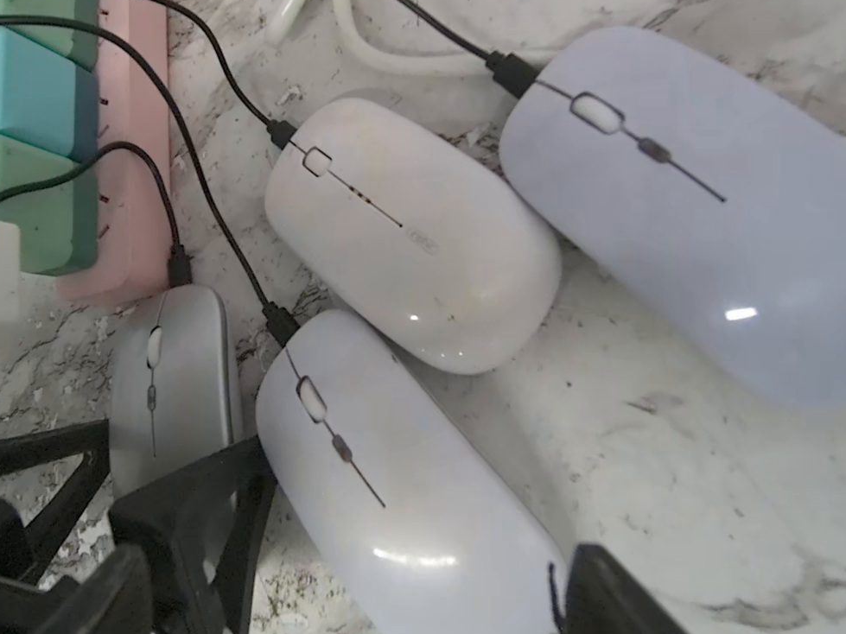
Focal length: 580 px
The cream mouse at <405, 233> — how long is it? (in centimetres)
10.5 cm
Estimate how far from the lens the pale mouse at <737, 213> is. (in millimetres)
142 mm
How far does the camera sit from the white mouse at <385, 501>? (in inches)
6.6 in
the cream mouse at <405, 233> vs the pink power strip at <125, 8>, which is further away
the pink power strip
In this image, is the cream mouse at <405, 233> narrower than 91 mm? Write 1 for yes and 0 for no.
1
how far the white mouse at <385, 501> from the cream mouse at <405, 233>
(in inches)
2.9 in
